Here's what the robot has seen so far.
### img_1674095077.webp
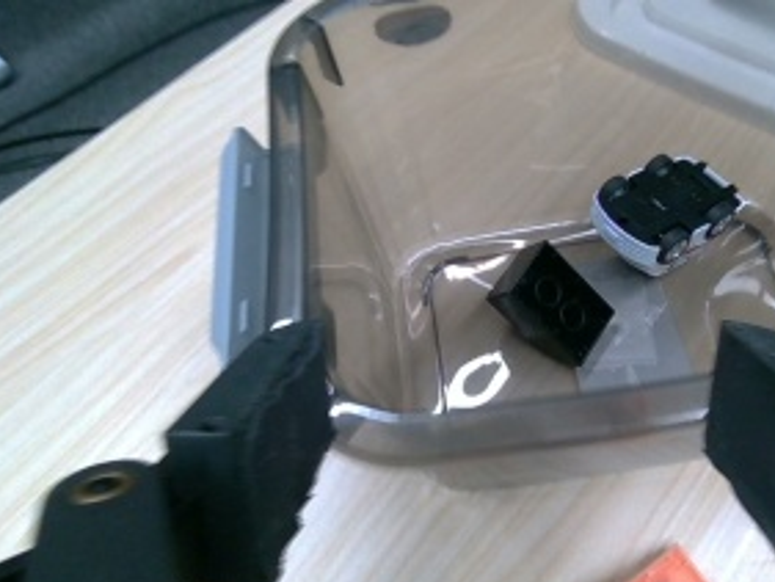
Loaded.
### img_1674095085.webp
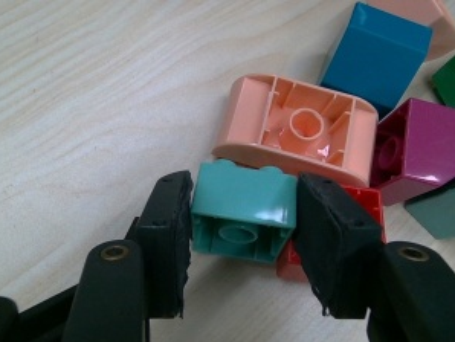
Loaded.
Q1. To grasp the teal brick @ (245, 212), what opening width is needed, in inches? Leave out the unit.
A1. 1.0

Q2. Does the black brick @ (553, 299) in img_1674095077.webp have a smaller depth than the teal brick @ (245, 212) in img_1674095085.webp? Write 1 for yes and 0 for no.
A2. 0

